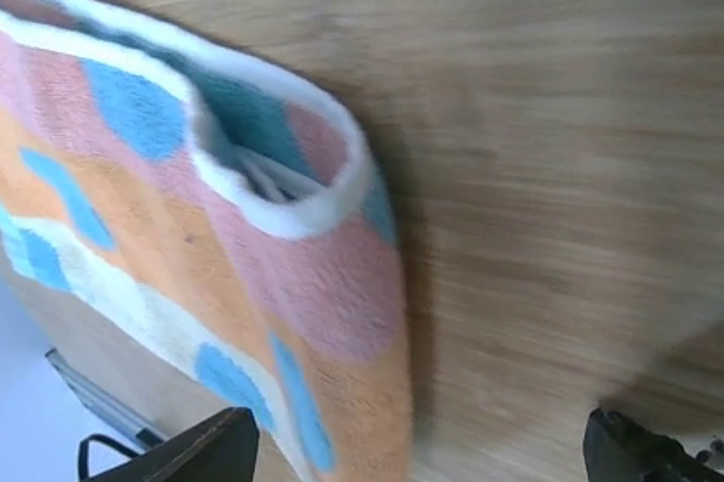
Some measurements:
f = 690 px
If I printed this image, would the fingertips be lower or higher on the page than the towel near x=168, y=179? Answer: lower
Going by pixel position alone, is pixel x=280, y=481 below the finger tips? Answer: yes
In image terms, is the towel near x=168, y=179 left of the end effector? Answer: yes
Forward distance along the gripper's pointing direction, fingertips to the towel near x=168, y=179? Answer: 2.5 in
